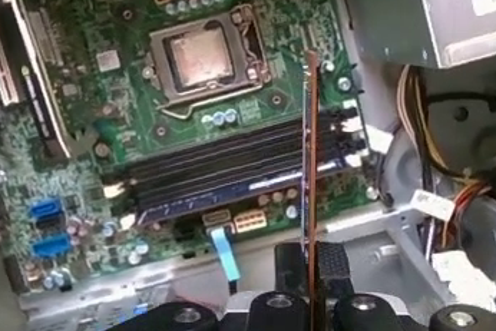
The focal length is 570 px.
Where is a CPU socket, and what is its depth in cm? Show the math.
Pixel: (210, 56)
Edges: (154, 70), (260, 43)
Apparent span = √((260 - 154)² + (70 - 43)²) = 109 px
True span ≈ 6.7 cm
Distance from the camera = focal length × true span / apparent span = 570 × 6.7 / 109 = 35.0 cm
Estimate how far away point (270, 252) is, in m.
0.383
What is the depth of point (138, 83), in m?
0.354
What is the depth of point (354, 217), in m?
0.373
